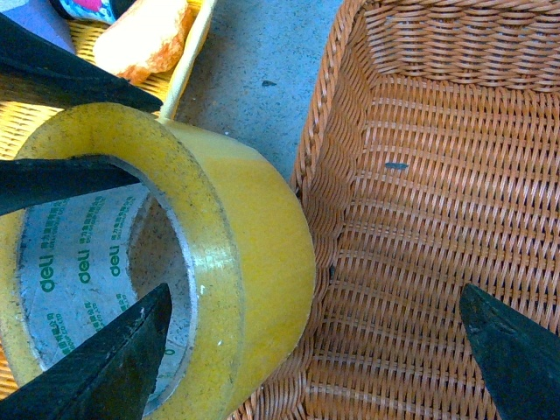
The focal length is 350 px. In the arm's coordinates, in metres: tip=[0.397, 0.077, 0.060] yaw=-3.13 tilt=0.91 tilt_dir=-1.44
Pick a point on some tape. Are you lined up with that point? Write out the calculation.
Tape: at (245, 227)
Going straight down, the gripper lands at: (309, 297)
Error right in the picture ≈ -0.015 m
Error up in the picture ≈ 0.014 m
Picture right, in the arm's axes = (cos(yaw), sin(yaw)) = (cos(-3.13), sin(-3.13)) = (-1.000, -0.012)
Picture up, in the arm's axes = (-sin(yaw), cos(yaw)) = (0.012, -1.000)
Move = error right · picture right + error up · picture up = -0.015 · (-1.000, -0.012) + 0.014 · (0.012, -1.000) = (0.015, -0.014) m
Goal = tip + move = (0.397, 0.077) + (0.015, -0.014) = (0.412, 0.063) m
Length of the move = √(0.015² + (-0.014)²) = 0.021 m
Lined up (within 0.02 m)? 0.021 ≥ 0.02, so no
